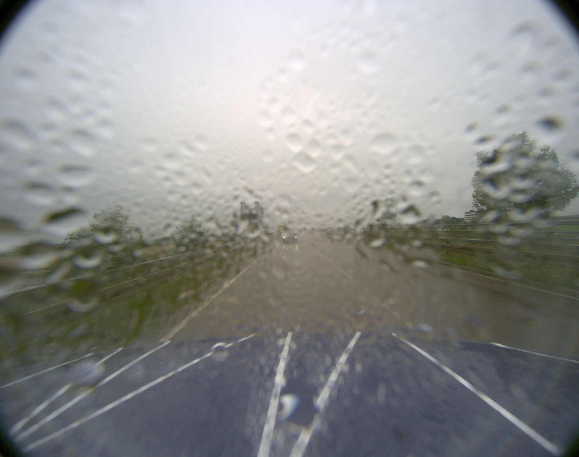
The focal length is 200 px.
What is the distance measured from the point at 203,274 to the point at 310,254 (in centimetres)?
700

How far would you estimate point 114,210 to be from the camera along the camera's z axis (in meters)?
9.59

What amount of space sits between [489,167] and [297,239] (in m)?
18.5

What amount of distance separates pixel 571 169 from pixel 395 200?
2152cm

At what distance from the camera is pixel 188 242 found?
23.0 meters

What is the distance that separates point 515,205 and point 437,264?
9134 millimetres

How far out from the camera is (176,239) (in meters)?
23.7

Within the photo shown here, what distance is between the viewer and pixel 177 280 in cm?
516

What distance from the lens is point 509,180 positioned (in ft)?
38.8

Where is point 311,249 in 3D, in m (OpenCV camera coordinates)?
(1.70, 1.46, 16.31)

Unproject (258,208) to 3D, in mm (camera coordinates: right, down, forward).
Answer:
(-4246, -2942, 26492)

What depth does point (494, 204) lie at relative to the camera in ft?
43.6

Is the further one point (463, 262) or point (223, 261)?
point (223, 261)

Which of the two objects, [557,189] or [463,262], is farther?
[557,189]

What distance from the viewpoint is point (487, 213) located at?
43.5 ft

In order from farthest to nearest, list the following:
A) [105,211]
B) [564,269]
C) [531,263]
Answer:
[105,211]
[531,263]
[564,269]

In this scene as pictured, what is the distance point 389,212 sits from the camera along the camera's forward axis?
105 feet

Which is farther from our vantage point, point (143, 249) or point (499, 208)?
point (499, 208)

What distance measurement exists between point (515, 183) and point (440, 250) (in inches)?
296

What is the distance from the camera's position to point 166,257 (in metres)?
15.3

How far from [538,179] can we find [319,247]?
13.4 m

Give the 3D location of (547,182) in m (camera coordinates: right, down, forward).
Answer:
(13.76, -2.57, 10.90)

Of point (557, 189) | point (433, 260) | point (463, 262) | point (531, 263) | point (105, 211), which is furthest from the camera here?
point (557, 189)
